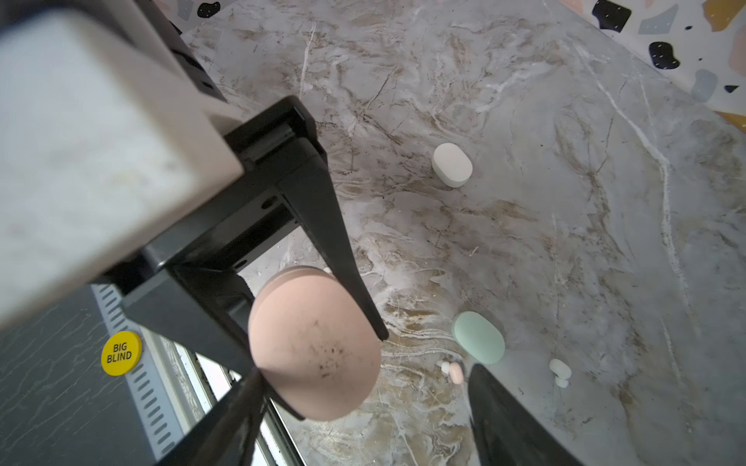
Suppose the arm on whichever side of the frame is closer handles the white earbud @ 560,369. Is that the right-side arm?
Yes

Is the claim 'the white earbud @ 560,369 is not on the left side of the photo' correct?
Yes

